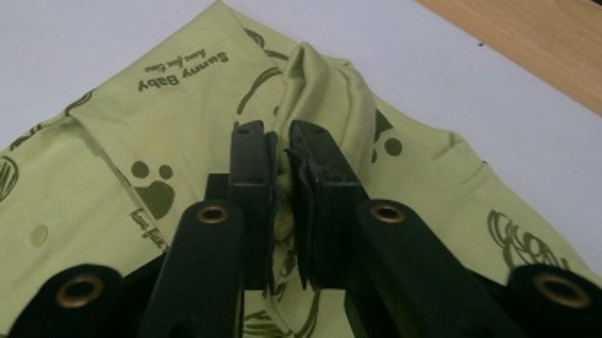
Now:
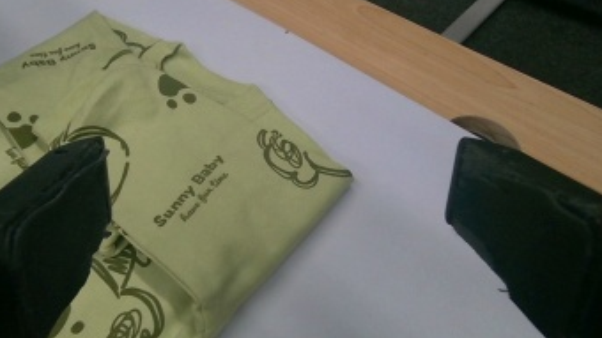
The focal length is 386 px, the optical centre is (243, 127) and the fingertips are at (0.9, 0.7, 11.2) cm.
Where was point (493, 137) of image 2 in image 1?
out of view
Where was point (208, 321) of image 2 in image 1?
out of view
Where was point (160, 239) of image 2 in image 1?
out of view
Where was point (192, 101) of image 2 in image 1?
[396, 152]
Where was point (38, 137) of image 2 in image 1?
[173, 200]
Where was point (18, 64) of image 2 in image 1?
[133, 84]
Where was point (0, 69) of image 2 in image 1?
[110, 91]
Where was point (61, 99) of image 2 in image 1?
[197, 143]
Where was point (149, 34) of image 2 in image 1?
[293, 39]
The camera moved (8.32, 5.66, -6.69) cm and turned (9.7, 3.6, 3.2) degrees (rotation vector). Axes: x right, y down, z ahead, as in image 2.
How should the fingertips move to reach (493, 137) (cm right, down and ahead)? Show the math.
Match in image 1: out of view, so can't triangulate
Depth by eye ≈ 25.5 cm
Right of the camera = (x - centre x) * depth / focal length = (493 - 243) * 25.5 / 386 = 16.5 cm
Down from the camera = (y - centre y) * depth / focal length = (137 - 127) * 25.5 / 386 = 0.7 cm
Offset = (right, down, depth) - fingertips = (16.5, 0.7, 25.5) - (0.9, 0.7, 11.2) = (15.6, 0.0, 14.3) cm
If I closed now, would that point be between the fingertips? no
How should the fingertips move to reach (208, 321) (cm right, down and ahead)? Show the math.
Match in image 1: out of view, so can't triangulate
Depth by eye ≈ 16.4 cm
Right of the camera = (x - centre x) * depth / focal length = (208 - 243) * 16.4 / 386 = -1.5 cm
Down from the camera = (y - centre y) * depth / focal length = (321 - 127) * 16.4 / 386 = 8.2 cm
Offset = (right, down, depth) - fingertips = (-1.5, 8.2, 16.4) - (0.9, 0.7, 11.2) = (-2.4, 7.5, 5.2) cm
If I closed now, would that point be between the fingertips? no
